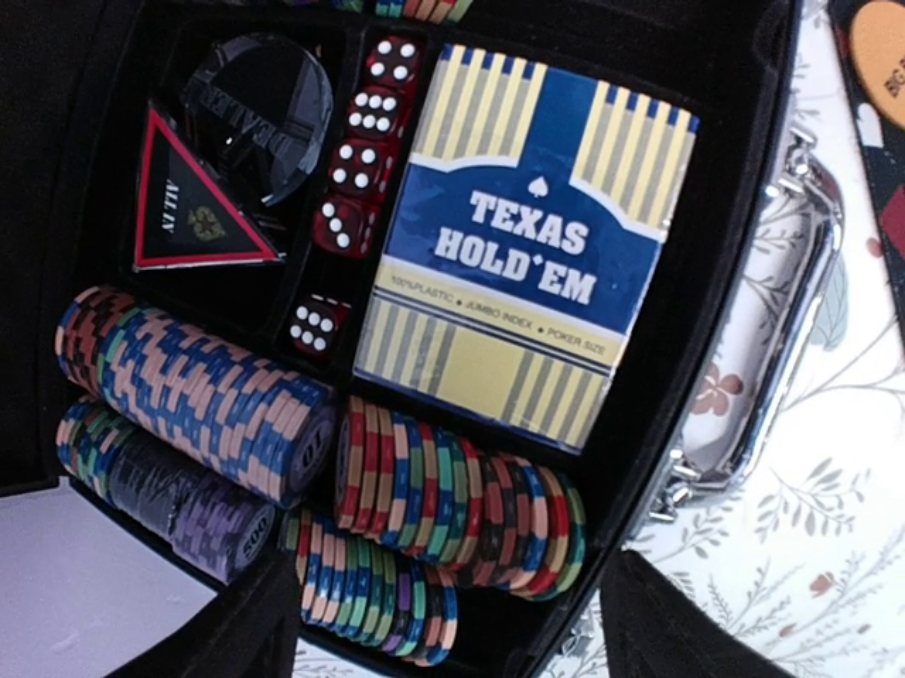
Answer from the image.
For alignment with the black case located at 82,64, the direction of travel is left.
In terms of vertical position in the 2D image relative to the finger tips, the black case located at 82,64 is further up.
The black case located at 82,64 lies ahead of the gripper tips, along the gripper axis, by 8.1 cm.
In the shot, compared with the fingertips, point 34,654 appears lower.
